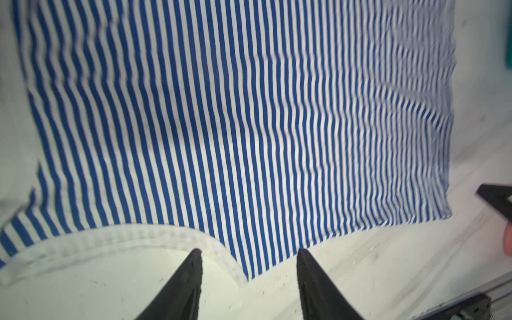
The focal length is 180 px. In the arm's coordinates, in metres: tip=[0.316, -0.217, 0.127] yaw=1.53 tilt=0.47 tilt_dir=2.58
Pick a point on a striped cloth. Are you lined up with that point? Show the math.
Striped cloth: at (255, 122)
Where the gripper would land: (225, 200)
Error right in the picture: about 0.033 m
Error up in the picture: about 0.081 m
Picture right, in the arm's axes = (cos(yaw), sin(yaw)) = (cos(1.53), sin(1.53)) = (0.041, 0.999)
Picture up, in the arm's axes = (-sin(yaw), cos(yaw)) = (-0.999, 0.041)
Move = error right * picture right + error up * picture up = 0.033 * (0.041, 0.999) + 0.081 * (-0.999, 0.041) = (-0.080, 0.036) m
Goal = tip + move = (0.316, -0.217) + (-0.080, 0.036) = (0.236, -0.181) m
Distance to move = sqrt((-0.080)^2 + 0.036^2) = 0.088 m
Lined up (within 0.02 m)? 0.088 >= 0.02, so no
